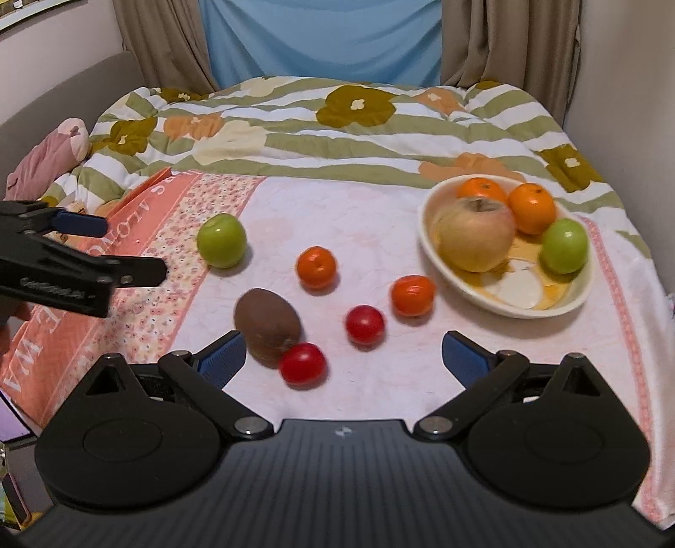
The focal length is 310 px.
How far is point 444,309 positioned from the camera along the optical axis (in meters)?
0.27

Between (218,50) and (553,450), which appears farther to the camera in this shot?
(218,50)

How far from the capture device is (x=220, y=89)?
1384mm

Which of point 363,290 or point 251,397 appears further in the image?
point 363,290

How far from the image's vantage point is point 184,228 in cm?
36.0

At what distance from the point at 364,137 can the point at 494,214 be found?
65.8 cm

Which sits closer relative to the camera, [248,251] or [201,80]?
[248,251]

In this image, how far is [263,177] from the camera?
0.43 meters

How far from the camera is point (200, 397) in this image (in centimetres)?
6.5

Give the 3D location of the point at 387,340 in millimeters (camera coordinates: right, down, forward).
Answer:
(37, 64, 251)

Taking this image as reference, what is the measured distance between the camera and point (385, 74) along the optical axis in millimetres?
1316

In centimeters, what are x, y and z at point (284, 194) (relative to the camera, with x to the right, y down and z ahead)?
(-7.3, -8.5, 38.8)

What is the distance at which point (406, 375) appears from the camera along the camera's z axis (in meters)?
0.23

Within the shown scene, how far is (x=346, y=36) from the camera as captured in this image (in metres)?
1.20

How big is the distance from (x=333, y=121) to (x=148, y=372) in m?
0.94

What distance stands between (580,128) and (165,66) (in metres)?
1.99

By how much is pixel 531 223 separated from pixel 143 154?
3.558 ft

